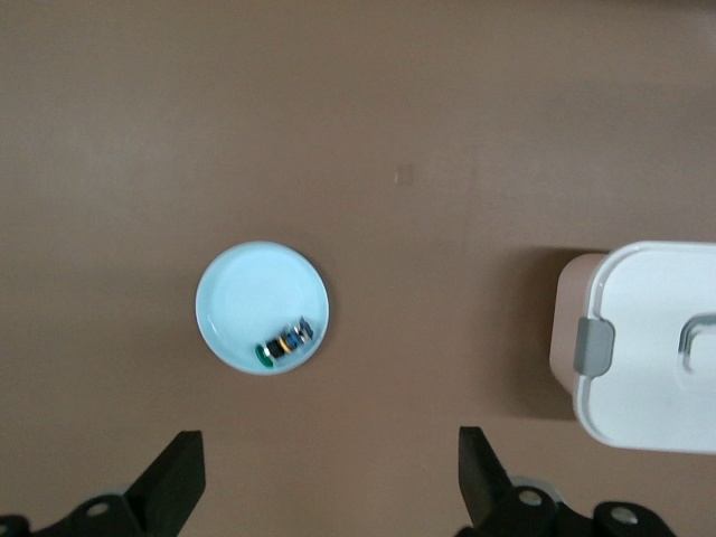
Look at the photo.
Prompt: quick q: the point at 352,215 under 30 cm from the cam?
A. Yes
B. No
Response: B

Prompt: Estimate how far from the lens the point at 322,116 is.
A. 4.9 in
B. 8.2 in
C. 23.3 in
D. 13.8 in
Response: C

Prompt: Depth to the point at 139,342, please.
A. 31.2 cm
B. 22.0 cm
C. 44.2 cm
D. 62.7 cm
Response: D

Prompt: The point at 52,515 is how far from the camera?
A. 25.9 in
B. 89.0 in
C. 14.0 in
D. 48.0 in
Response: A

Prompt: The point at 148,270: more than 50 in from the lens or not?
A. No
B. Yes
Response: A

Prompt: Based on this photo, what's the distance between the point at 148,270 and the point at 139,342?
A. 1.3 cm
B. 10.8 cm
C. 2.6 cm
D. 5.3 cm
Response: B

